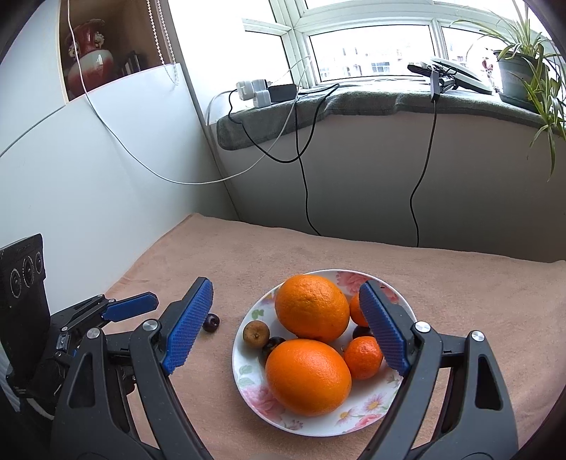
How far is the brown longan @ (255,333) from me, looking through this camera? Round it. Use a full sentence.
Seen from the camera, the brown longan @ (255,333) lies at a depth of 0.18 metres.
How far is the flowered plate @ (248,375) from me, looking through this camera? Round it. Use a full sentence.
Seen from the camera, the flowered plate @ (248,375) lies at a depth of 0.17 metres.
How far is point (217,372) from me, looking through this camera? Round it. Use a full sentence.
Seen from the camera, point (217,372) lies at a depth of 0.20 metres.
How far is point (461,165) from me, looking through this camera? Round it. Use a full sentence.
Seen from the camera, point (461,165) lies at a depth of 0.27 metres.
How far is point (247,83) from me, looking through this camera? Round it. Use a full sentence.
Seen from the camera, point (247,83) lies at a depth of 0.41 metres.
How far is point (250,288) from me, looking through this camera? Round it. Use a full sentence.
Seen from the camera, point (250,288) lies at a depth of 0.29 metres.
